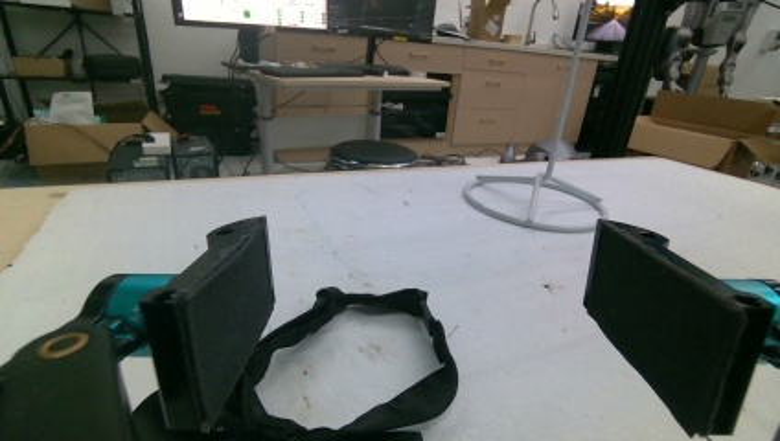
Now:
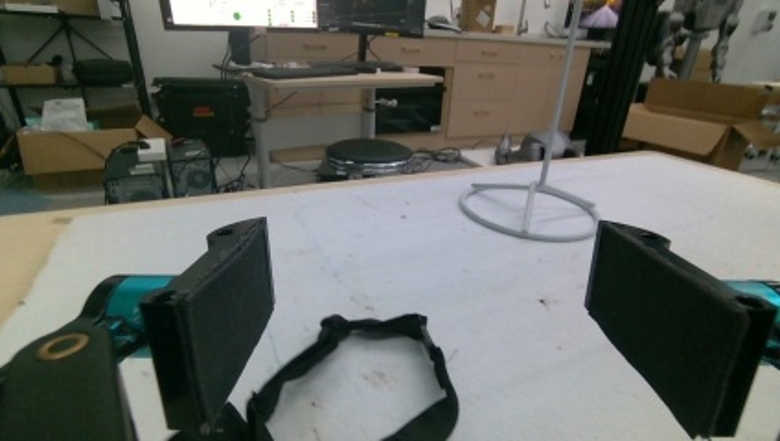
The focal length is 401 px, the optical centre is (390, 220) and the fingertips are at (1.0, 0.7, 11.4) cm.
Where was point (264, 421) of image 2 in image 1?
[253, 384]
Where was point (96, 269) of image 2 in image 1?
[89, 238]
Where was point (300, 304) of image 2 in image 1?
[297, 278]
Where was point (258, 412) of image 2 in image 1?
[246, 375]
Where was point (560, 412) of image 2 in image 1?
[564, 391]
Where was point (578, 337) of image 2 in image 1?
[583, 321]
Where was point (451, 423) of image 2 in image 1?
[450, 395]
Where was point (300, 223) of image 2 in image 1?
[301, 204]
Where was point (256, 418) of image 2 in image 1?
[244, 381]
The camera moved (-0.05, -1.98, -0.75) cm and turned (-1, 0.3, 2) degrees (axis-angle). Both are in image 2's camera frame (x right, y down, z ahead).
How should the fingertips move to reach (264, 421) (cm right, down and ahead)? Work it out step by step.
Same point in image 1: (253, 384)
Lens distortion: small
Without the rotation = (253, 384) rotated by (1, -0.3, -2) degrees = (257, 381)
Disparity in y = 381 - 421 = -40 px
Pixels from centre = 381 - 220 = 161 px
Depth = (focal length * move down - pixels from centre * move ahead) / disparity = (401 * (-1.98) - 161 * (-0.75)) / (-40) = (-793.98 - (-120.75)) / (-40) = -673.23 / (-40) = 16.8 cm
Right of the camera = (x - centre x) * depth / focal length = (264 - 390) * 16.8 / 401 = -5.3 cm
Down from the camera = (y - centre y) * depth / focal length = (421 - 220) * 16.8 / 401 = 8.4 cm
From the fingertips = (right, down, depth) - fingertips = (-5.3, 8.4, 16.8) - (1.0, 0.7, 11.4) = (-6.3, 7.7, 5.4) cm
Between the fingers? no
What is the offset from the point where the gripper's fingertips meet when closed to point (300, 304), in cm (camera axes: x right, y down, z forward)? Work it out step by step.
Same point in image 1: (297, 278)
Lens distortion: small
Without the rotation = (297, 278) rotated by (1, -0.3, -2) degrees = (297, 274)
Disparity in y = 274 - 304 = -30 px
Pixels from centre = 274 - 220 = 54 px
Depth = (focal length * move down - pixels from centre * move ahead) / disparity = (401 * (-1.98) - 54 * (-0.75)) / (-30) = (-793.98 - (-40.5)) / (-30) = -753.48 / (-30) = 25.1 cm
Right of the camera = (x - centre x) * depth / focal length = (300 - 390) * 25.1 / 401 = -5.6 cm
Down from the camera = (y - centre y) * depth / focal length = (304 - 220) * 25.1 / 401 = 5.3 cm
From the fingertips = (right, down, depth) - fingertips = (-5.6, 5.3, 25.1) - (1.0, 0.7, 11.4) = (-6.6, 4.6, 13.7) cm
Between the fingers? no
